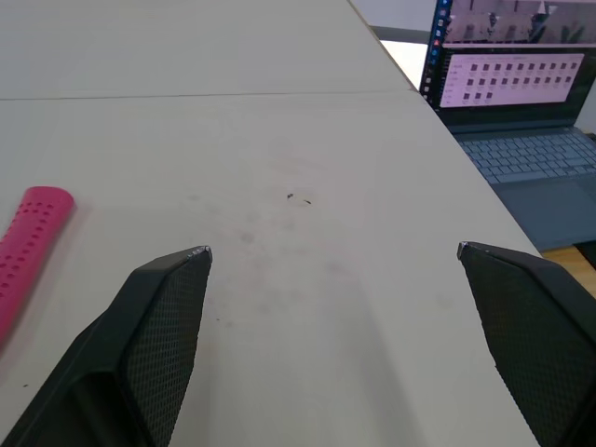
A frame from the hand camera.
Q: From the spot at column 273, row 151, how far is the spot at column 298, row 201?
1. 4.9 centimetres
2. 9.6 centimetres
A: 1
Q: Tell me the distance between the spot at column 577, row 95 and the spot at column 332, row 427.
1. 83.3 centimetres
2. 162.5 centimetres
A: 1
Q: Using depth, how far is the spot at column 324, row 300 from the spot at column 386, row 88?
1. 22.7 centimetres
2. 11.4 centimetres
A: 1
Q: Looking at this photo, is the spot at column 273, row 151 farther from the camera than the spot at column 324, row 300?
1. No
2. Yes
A: 2
Q: How far away from the viewer does the spot at column 298, row 201 sit?
1. 21.3 centimetres
2. 30.0 centimetres
A: 1
